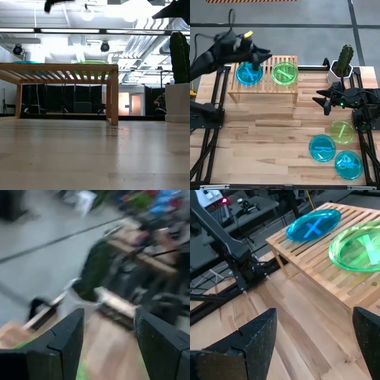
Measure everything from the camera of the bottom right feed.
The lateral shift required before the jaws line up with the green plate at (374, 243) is 5.3 inches to the right.
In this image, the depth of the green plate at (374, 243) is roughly 13.1 inches.
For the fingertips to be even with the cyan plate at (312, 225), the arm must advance 16.8 inches.
